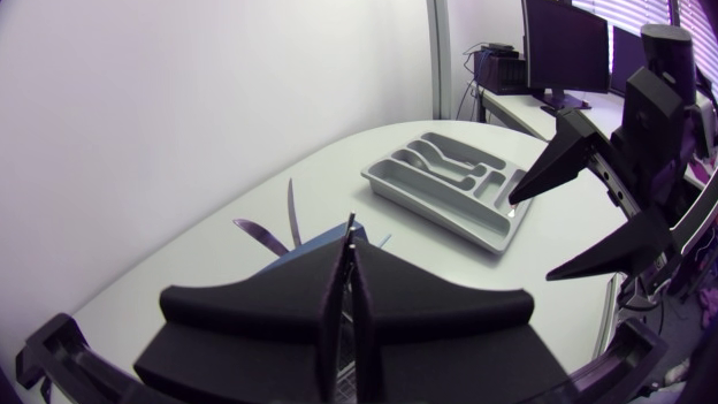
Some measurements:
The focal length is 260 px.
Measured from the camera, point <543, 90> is 1.095 m away.
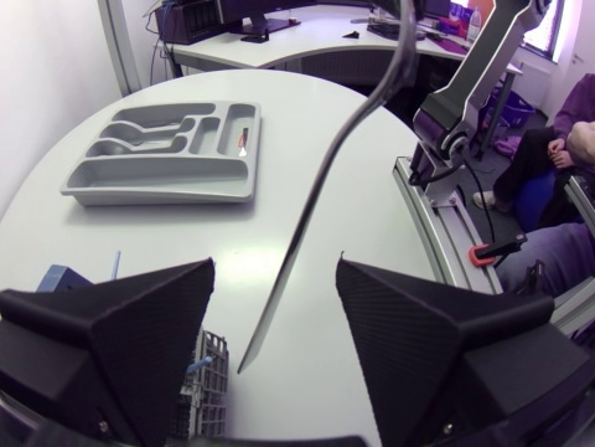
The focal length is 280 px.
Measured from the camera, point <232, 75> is 0.756 m away.
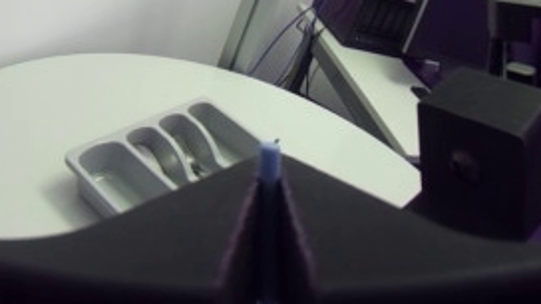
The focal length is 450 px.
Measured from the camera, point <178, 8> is 1.059 m away.
